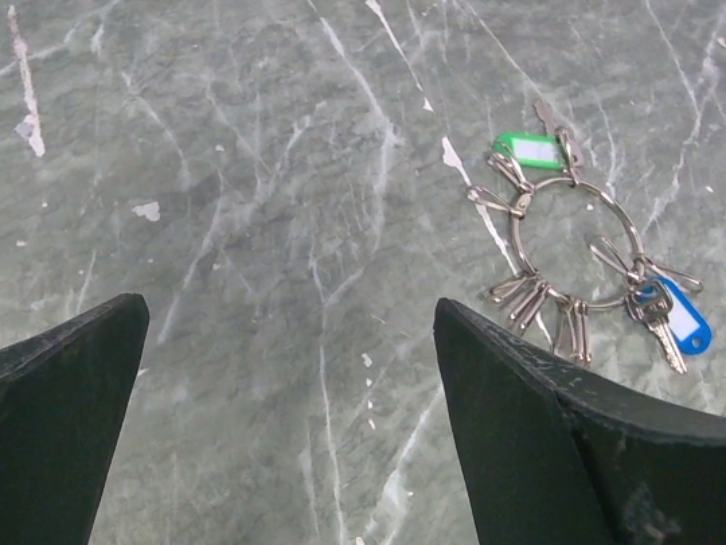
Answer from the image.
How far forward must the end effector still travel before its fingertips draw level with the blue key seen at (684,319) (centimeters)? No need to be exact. Approximately 8 centimeters
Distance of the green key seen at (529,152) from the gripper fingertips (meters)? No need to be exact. Approximately 0.23 meters
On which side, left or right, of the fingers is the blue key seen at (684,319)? Right
